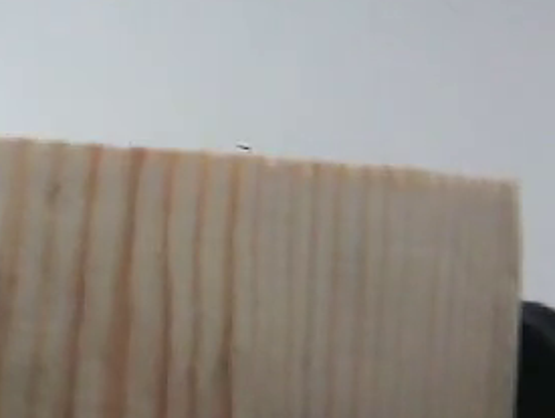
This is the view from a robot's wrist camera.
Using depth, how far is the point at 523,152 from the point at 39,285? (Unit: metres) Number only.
0.449
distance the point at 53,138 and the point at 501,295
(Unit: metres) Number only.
0.392
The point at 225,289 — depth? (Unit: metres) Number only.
0.097
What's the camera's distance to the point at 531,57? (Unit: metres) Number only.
0.570
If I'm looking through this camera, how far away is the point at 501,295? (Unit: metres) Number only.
0.102
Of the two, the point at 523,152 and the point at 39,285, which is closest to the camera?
point at 39,285
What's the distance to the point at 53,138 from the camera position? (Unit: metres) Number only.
0.469
